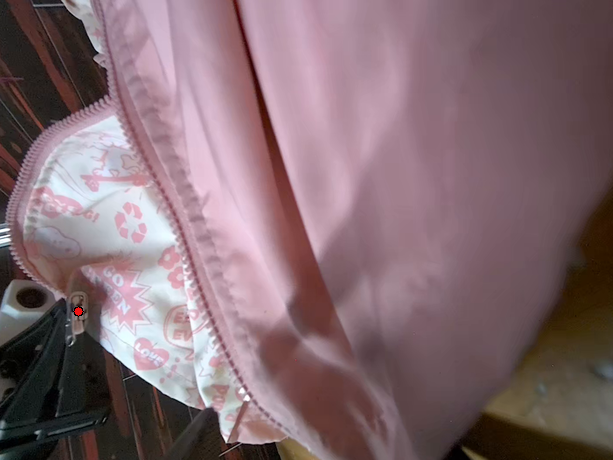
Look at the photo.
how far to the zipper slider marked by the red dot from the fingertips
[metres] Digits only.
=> 0.193
